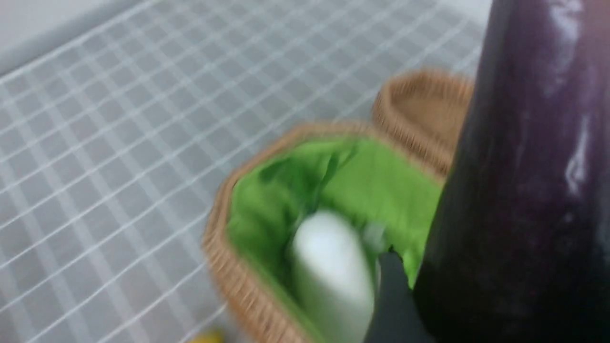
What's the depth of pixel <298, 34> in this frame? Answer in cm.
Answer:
63.2 cm
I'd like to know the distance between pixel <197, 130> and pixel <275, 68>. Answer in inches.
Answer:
5.5 in
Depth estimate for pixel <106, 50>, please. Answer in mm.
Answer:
654 mm
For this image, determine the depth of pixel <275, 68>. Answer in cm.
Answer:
59.4 cm
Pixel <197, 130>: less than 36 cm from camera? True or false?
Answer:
False
